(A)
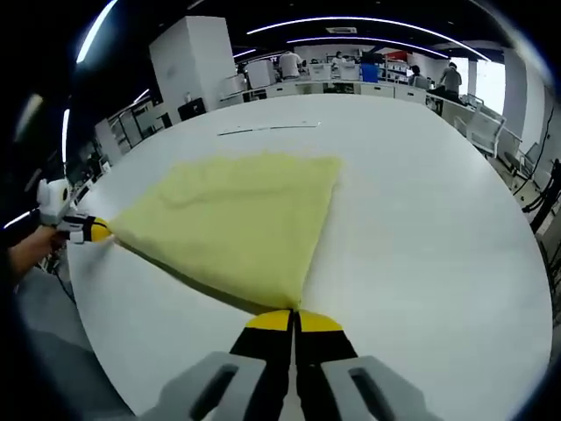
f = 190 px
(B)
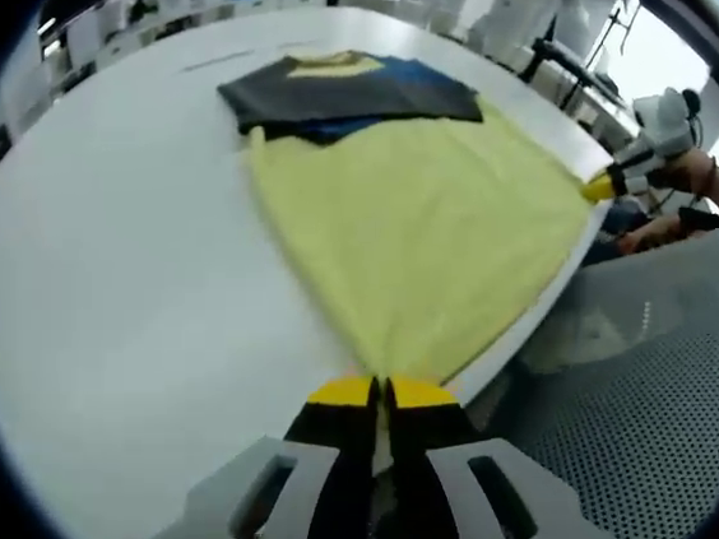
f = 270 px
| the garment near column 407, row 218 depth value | 7.1 inches |
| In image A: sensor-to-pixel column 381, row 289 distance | 4.7 inches |
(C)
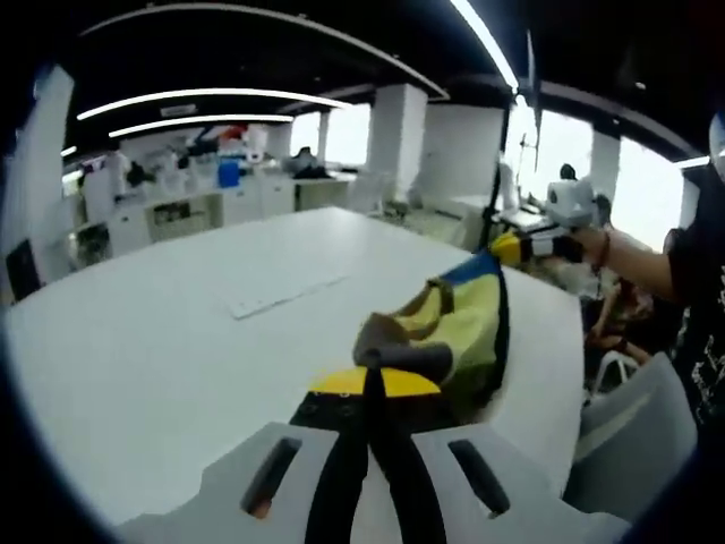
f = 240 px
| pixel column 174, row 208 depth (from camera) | 126.0 inches |
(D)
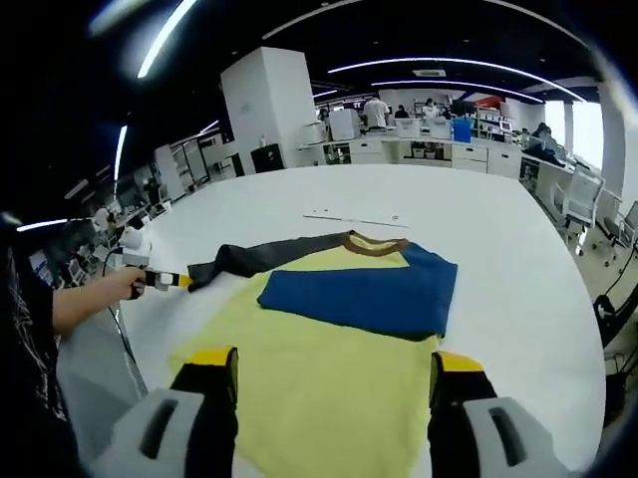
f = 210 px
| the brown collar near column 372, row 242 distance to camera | 16.4 inches |
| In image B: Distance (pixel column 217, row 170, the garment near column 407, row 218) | 6.0 inches |
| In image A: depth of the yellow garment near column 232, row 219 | 7.0 inches |
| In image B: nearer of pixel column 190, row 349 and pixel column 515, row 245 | Pixel column 190, row 349 |
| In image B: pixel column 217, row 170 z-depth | 7.2 inches |
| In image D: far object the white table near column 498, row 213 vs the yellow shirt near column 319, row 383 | The white table |
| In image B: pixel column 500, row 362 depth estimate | 5.5 inches |
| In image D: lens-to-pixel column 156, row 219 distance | 48.0 inches |
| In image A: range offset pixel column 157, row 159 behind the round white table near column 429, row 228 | 13.5 inches |
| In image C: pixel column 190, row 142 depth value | 159.4 inches |
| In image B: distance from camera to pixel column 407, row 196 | 7.5 inches |
